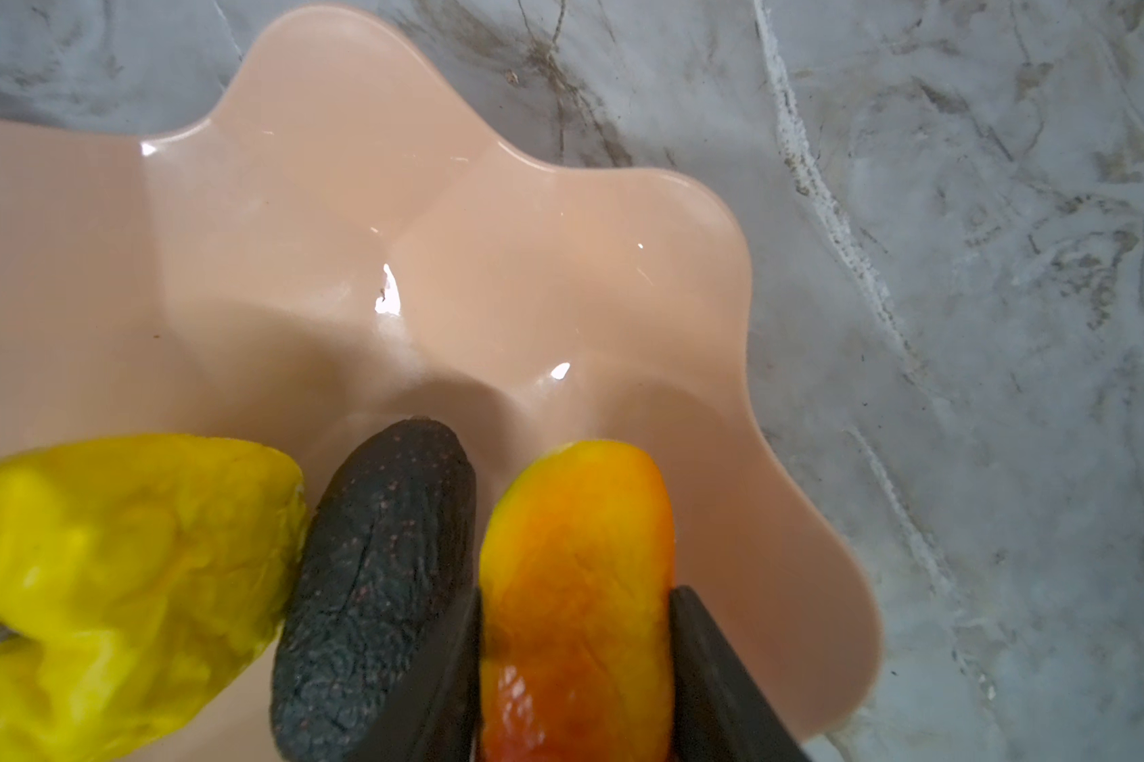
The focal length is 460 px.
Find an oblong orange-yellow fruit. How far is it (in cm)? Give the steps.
Location: (579, 546)
Edges: (482, 601), (667, 601)
Apparent size = 667 − 482 = 185 px
True size ≈ 3.4 cm
Depth = focal length × true size / apparent size = 460 × 3.4 / 185 = 8.5 cm
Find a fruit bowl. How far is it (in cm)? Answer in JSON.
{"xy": [295, 273], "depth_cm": 13.7}
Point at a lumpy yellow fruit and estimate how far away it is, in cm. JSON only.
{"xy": [119, 546], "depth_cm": 8.6}
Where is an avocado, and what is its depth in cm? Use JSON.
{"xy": [385, 571], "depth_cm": 11.2}
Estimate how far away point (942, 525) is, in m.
0.175
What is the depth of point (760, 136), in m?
0.181
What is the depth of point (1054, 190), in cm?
18.9
